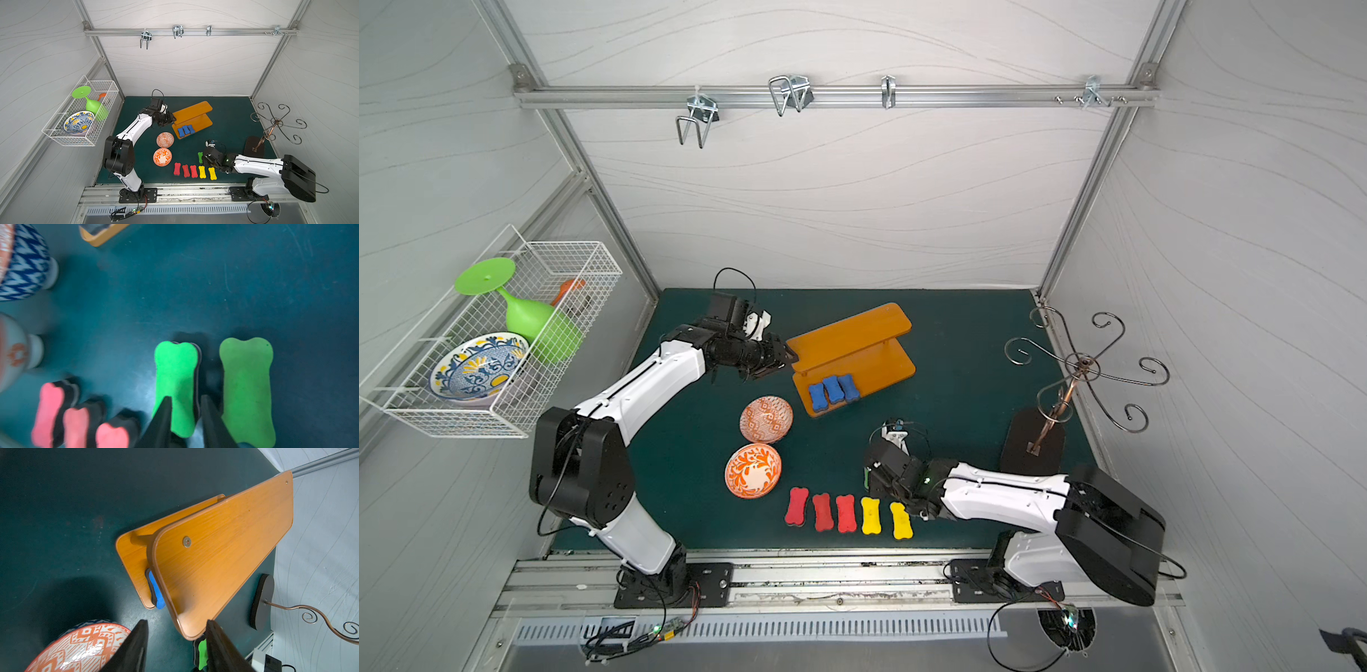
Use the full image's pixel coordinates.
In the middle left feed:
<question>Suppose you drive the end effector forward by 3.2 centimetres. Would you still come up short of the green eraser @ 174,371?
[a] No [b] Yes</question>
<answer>[a]</answer>
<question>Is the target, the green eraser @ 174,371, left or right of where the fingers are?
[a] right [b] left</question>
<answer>[b]</answer>
